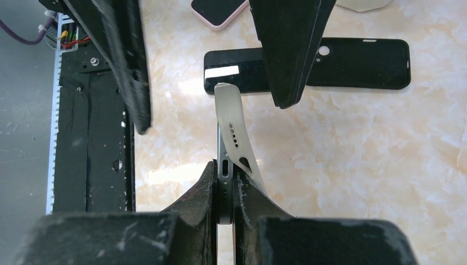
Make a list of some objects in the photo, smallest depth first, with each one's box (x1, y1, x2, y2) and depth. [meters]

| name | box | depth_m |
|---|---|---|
| white object | [214, 83, 267, 195] | 0.110 |
| black smartphone | [204, 38, 411, 94] | 0.350 |

